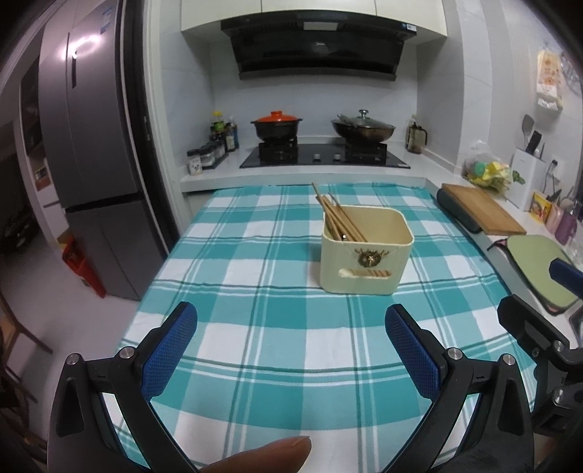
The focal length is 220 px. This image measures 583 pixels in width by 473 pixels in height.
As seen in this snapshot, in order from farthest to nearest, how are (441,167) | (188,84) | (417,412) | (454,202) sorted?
(441,167)
(188,84)
(454,202)
(417,412)

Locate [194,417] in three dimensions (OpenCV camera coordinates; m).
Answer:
(-0.136, 0.250, 0.225)

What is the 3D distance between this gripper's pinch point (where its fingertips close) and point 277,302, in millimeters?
288

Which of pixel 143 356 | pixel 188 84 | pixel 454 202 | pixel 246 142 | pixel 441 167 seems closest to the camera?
pixel 143 356

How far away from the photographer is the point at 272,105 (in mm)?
1140

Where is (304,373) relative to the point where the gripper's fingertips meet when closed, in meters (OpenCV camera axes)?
(0.022, 0.160, 0.159)

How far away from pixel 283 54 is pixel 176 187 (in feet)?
2.755

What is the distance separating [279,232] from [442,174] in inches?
31.71

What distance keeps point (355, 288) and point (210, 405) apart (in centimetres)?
31.9

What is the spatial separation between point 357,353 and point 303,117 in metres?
1.257

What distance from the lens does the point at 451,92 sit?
681 mm

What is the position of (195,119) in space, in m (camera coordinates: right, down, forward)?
(-0.459, -0.594, 0.919)

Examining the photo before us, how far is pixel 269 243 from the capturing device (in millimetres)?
555

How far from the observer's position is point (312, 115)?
1173 millimetres

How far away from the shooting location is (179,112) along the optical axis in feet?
2.527

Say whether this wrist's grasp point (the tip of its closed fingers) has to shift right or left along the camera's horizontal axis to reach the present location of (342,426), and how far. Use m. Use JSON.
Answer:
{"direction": "right", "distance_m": 0.070}

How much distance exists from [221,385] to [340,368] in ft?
0.590

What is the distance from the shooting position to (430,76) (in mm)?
801

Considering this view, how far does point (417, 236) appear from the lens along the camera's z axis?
54.5 cm

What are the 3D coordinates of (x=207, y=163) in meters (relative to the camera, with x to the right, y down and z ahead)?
(-0.368, -0.349, 0.920)

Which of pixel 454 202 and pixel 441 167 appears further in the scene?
pixel 441 167

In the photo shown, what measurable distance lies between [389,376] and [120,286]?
1635 millimetres

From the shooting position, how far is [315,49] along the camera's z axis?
816 mm

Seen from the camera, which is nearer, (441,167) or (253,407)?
(253,407)

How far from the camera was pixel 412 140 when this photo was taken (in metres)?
1.097

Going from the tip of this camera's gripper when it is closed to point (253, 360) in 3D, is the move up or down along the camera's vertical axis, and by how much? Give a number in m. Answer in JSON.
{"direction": "down", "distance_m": 0.149}
